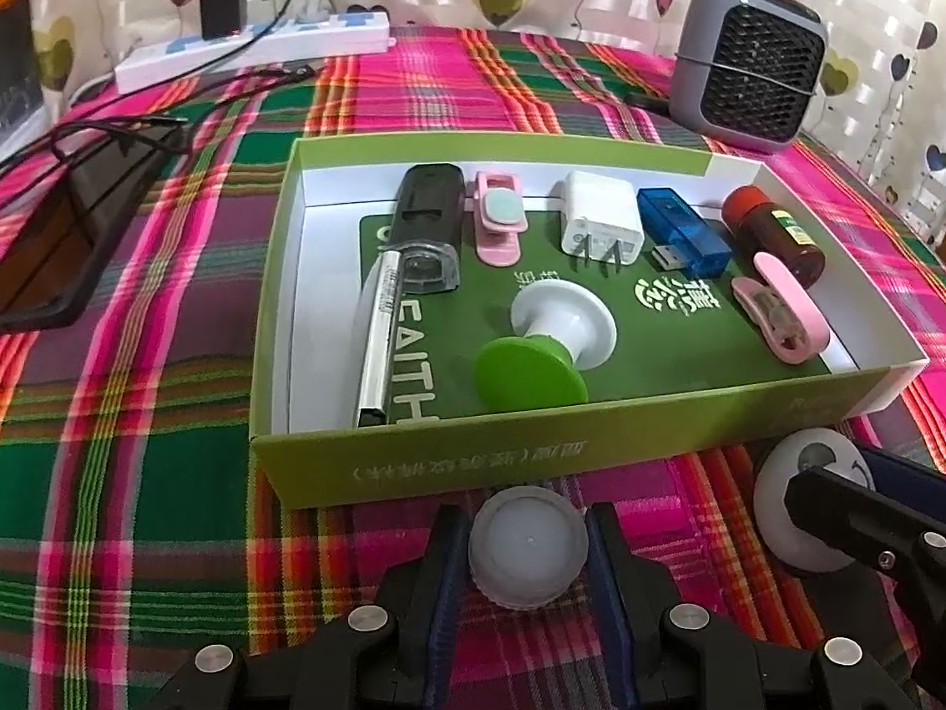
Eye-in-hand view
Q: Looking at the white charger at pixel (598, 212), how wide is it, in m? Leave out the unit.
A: 0.03
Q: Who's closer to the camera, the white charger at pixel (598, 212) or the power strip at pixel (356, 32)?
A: white charger
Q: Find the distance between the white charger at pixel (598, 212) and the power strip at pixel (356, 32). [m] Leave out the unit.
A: 0.31
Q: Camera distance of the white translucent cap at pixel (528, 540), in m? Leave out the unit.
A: 0.11
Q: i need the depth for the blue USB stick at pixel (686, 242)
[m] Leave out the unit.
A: 0.21
